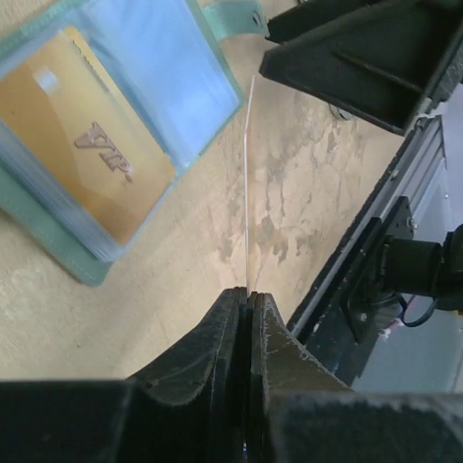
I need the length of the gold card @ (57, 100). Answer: 8.5 cm
